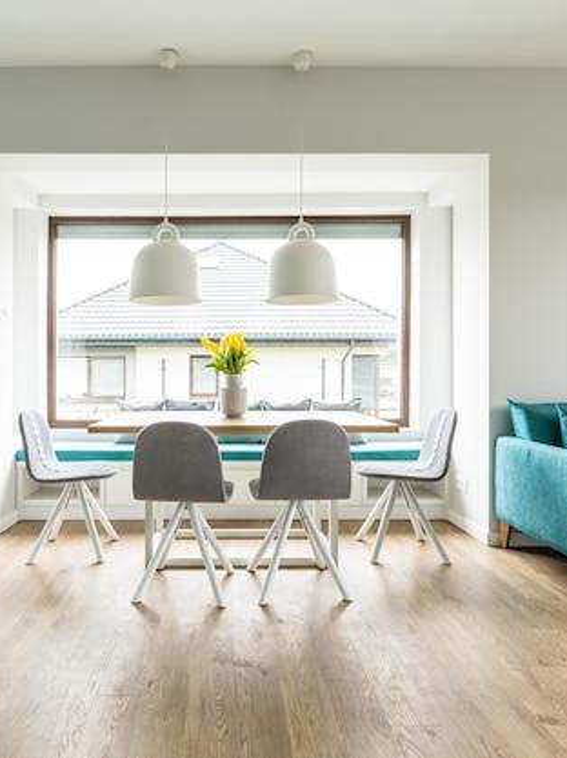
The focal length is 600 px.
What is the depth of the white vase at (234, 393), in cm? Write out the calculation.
Edges: (233, 374), (233, 418)
Real size ~ 24.8 cm
Size in the image = 418 - 374 = 44 px
Distance = focal length * real size / size in the image = 600 * 24.8 / 44 = 338.2 cm
